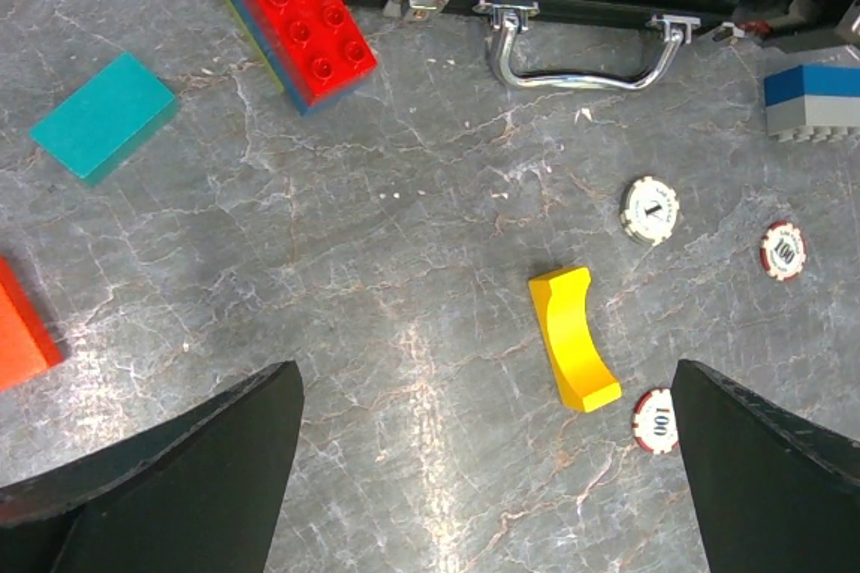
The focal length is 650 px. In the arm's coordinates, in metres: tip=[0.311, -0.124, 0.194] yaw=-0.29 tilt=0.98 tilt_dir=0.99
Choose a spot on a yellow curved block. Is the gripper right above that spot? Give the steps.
Yellow curved block: at (588, 386)
Going straight down, the gripper lands at: (342, 346)
Offset right in the picture ≈ 0.129 m
Offset up in the picture ≈ -0.023 m
Picture right, in the arm's axes = (cos(yaw), sin(yaw)) = (cos(-0.29), sin(-0.29)) = (0.958, -0.286)
Picture up, in the arm's axes = (-sin(yaw), cos(yaw)) = (0.286, 0.958)
Move = offset right × picture right + offset up × picture up = 0.129 × (0.958, -0.286) + (-0.023) × (0.286, 0.958) = (0.117, -0.059) m
New position = tip + move = (0.311, -0.124) + (0.117, -0.059) = (0.428, -0.183) m
Distance to move = √(0.117² + (-0.059)²) = 0.131 m
Lined up (within 0.02 m)? 0.131 ≥ 0.02, so no
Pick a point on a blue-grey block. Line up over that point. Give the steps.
Blue-grey block: at (808, 117)
Going straight down, the gripper lands at: (342, 346)
Offset right in the picture ≈ 0.282 m
Offset up in the picture ≈ 0.140 m
Picture right, in the arm's axes = (cos(yaw), sin(yaw)) = (cos(-0.29), sin(-0.29)) = (0.958, -0.286)
Picture up, in the arm's axes = (-sin(yaw), cos(yaw)) = (0.286, 0.958)
Move = offset right × picture right + offset up × picture up = 0.282 × (0.958, -0.286) + 0.140 × (0.286, 0.958) = (0.310, 0.053) m
New position = tip + move = (0.311, -0.124) + (0.310, 0.053) = (0.621, -0.071) m
Distance to move = √(0.310² + 0.053²) = 0.314 m
Lined up before moving (within 0.02 m)? 0.314 ≥ 0.02, so no
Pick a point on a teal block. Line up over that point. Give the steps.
Teal block: at (112, 114)
Going straight down, the gripper lands at: (342, 346)
Offset right in the picture ≈ -0.097 m
Offset up in the picture ≈ 0.095 m
Picture right, in the arm's axes = (cos(yaw), sin(yaw)) = (cos(-0.29), sin(-0.29)) = (0.958, -0.286)
Picture up, in the arm's axes = (-sin(yaw), cos(yaw)) = (0.286, 0.958)
Move = offset right × picture right + offset up × picture up = -0.097 × (0.958, -0.286) + 0.095 × (0.286, 0.958) = (-0.066, 0.119) m
New position = tip + move = (0.311, -0.124) + (-0.066, 0.119) = (0.245, -0.005) m
Distance to move = √((-0.066)² + 0.119²) = 0.136 m
Lined up before moving (within 0.02 m)? 0.136 ≥ 0.02, so no
